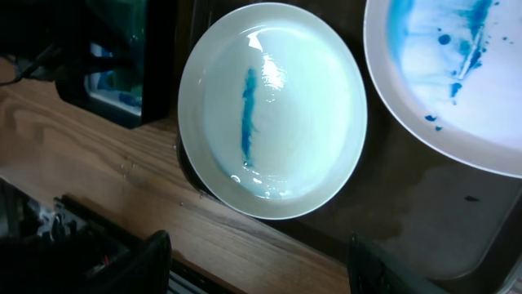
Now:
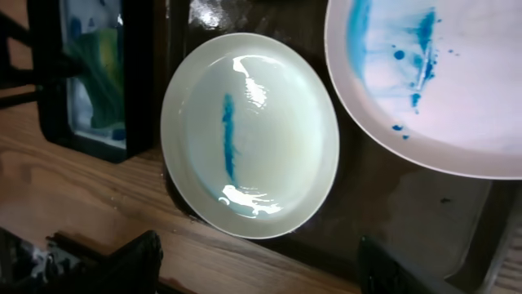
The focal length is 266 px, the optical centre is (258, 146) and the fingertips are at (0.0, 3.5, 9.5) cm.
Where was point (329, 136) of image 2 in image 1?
[355, 123]
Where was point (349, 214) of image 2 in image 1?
[365, 203]
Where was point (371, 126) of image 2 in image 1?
[403, 114]
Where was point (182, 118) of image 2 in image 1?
[201, 88]
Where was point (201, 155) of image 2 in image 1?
[216, 130]
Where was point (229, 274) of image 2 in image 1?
[234, 252]
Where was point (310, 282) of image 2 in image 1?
[316, 267]
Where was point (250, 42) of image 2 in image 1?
[282, 13]
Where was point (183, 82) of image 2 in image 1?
[207, 50]
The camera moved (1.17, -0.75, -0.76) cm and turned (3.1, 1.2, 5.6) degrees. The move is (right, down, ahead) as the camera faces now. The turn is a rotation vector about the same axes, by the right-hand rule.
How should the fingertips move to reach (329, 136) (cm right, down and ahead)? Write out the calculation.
Same point in image 1: (355, 123)
Lens distortion: small
Without the rotation = (355, 123) rotated by (-3.1, -1.2, -5.6) degrees = (346, 129)
Disparity in x = 346 - 329 = 17 px
Pixels from centre = 346 - 258 = 88 px
Depth = (focal length · move right - pixels from centre · move ahead) / disparity = (266 · 1.17 - 88 · (-0.76)) / 17 = (311.22 - (-66.88)) / 17 = 378.1 / 17 = 22.2 cm
Right of the camera = (x - centre x) · depth / focal length = (329 - 258) · 22.2 / 266 = 5.9 cm
Down from the camera = (y - centre y) · depth / focal length = (136 - 146) · 22.2 / 266 = -0.8 cm
From the fingertips = (right, down, depth) - fingertips = (5.9, -0.8, 22.2) - (0.0, 3.5, 9.5) = (5.9, -4.3, 12.7) cm
If I closed now, would that point be between the fingertips? no
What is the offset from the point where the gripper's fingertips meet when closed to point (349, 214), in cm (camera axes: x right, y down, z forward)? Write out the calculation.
Same point in image 1: (365, 203)
Lens distortion: small
Without the rotation = (365, 203) rotated by (-3.1, -1.2, -5.6) degrees = (366, 207)
Disparity in x = 366 - 349 = 17 px
Pixels from centre = 366 - 258 = 108 px
Depth = (focal length · move right - pixels from centre · move ahead) / disparity = (266 · 1.17 - 108 · (-0.76)) / 17 = (311.22 - (-82.08)) / 17 = 393.3 / 17 = 23.1 cm
Right of the camera = (x - centre x) · depth / focal length = (349 - 258) · 23.1 / 266 = 7.9 cm
Down from the camera = (y - centre y) · depth / focal length = (214 - 146) · 23.1 / 266 = 5.9 cm
From the fingertips = (right, down, depth) - fingertips = (7.9, 5.9, 23.1) - (0.0, 3.5, 9.5) = (7.9, 2.4, 13.6) cm
If I closed now, would that point be between the fingertips? no
